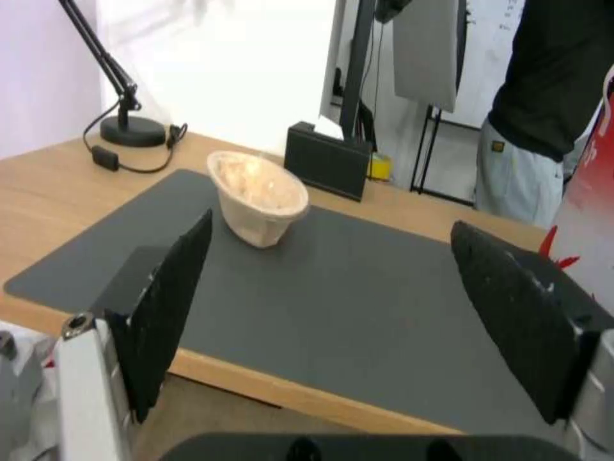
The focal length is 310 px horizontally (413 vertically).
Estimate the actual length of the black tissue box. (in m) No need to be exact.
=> 0.19 m
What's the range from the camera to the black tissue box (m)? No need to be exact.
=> 0.73 m
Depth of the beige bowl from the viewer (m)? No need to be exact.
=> 0.42 m
